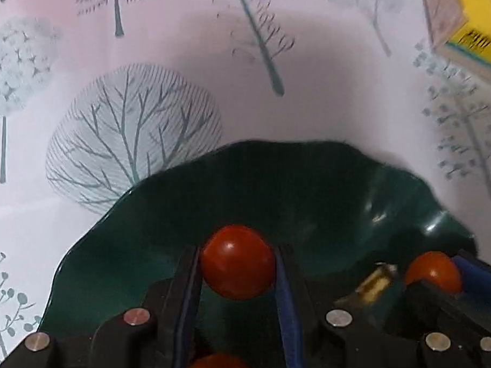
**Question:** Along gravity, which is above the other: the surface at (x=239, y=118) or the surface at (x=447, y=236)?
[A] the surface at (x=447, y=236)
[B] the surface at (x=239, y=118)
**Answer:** [A]

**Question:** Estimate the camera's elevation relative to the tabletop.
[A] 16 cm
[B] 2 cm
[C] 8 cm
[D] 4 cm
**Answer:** [A]

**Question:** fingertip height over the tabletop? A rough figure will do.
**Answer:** 3 cm

